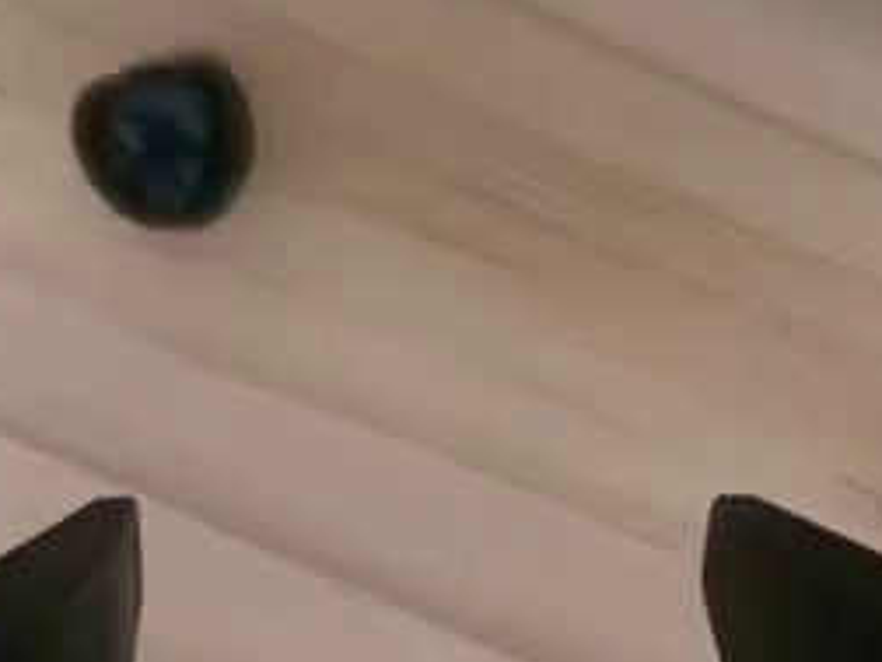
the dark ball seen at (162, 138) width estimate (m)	0.03
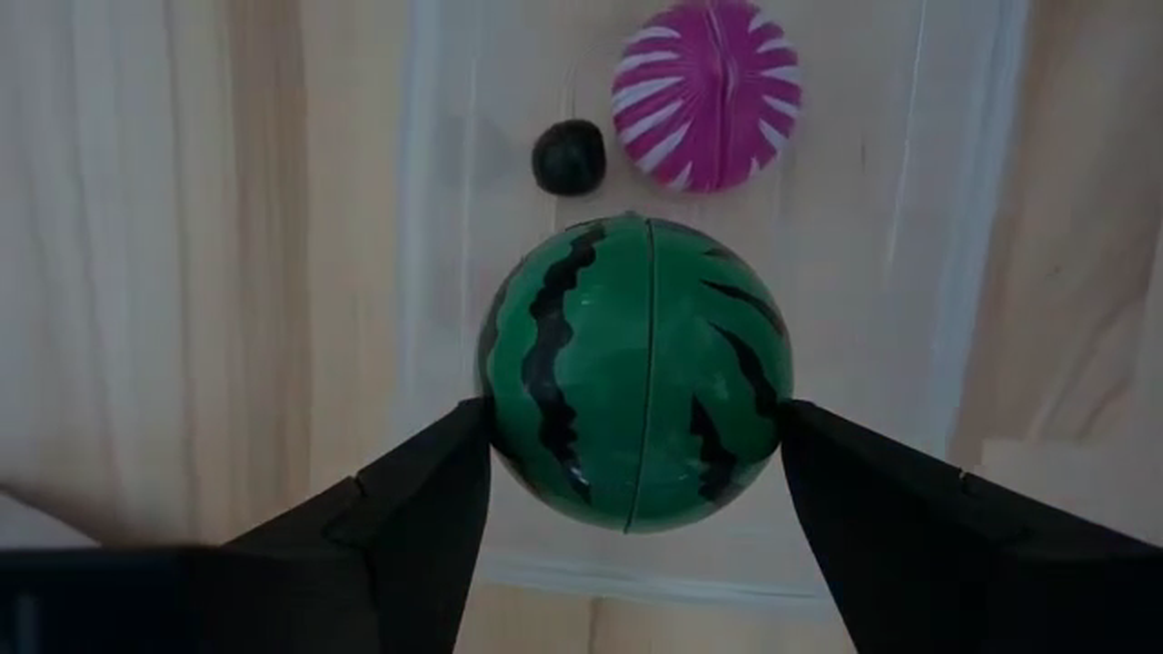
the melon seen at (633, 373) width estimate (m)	0.05
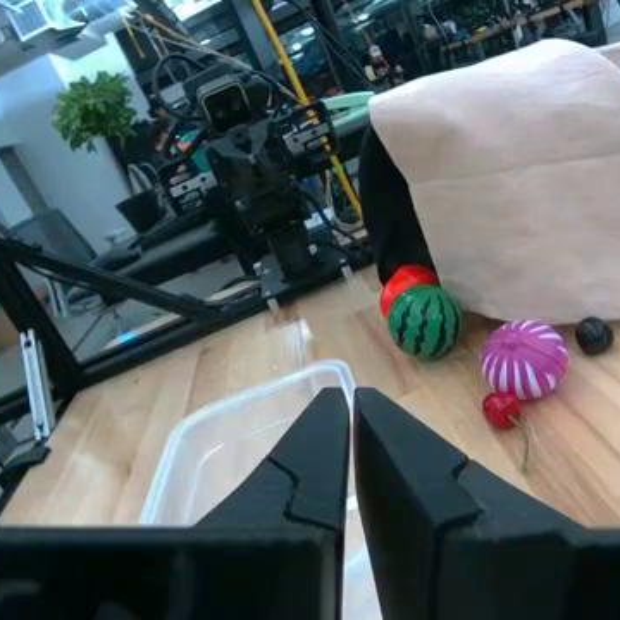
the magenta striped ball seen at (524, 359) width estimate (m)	0.05
